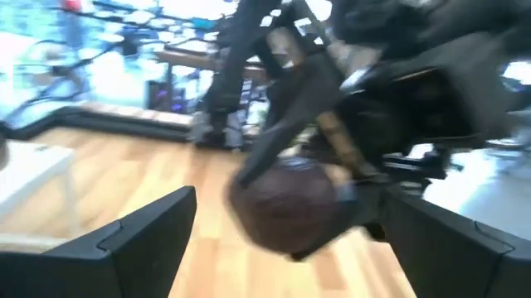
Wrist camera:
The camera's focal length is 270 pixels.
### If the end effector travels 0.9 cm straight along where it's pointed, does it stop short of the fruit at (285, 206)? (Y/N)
Y

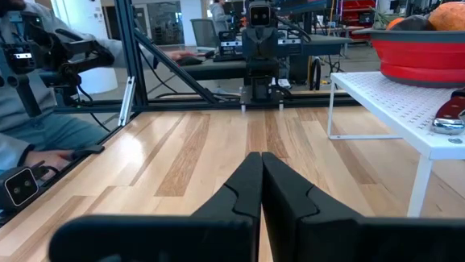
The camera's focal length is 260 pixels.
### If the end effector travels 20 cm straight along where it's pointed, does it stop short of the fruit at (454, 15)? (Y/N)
Y

